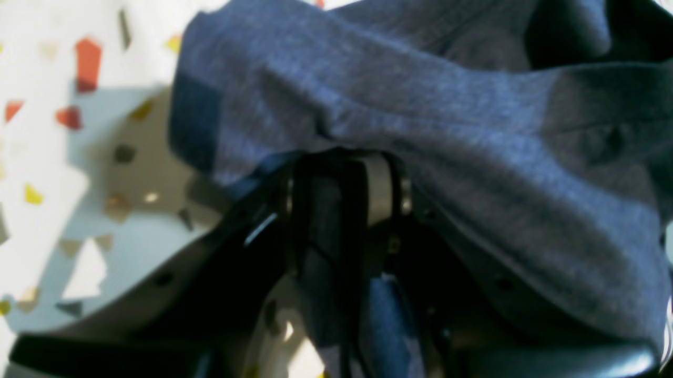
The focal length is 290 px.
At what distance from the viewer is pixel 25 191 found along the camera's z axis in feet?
0.309

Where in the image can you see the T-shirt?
[421, 105]

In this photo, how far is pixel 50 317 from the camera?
0.313 ft

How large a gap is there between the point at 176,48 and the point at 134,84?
0.021m

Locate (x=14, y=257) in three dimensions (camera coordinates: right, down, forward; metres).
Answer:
(-0.109, 0.022, 0.093)

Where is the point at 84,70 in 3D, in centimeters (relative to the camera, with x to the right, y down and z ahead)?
(-9.2, -4.3, 10.0)

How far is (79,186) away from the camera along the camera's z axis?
0.324 ft

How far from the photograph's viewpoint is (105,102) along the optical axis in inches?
4.00

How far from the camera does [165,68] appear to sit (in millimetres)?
107

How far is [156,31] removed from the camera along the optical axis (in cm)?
10.7

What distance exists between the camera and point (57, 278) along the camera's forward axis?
0.316 feet

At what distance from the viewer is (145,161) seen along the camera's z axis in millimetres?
105

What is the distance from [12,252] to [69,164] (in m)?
0.034

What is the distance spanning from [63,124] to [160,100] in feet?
0.105

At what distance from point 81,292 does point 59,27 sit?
3.69 inches
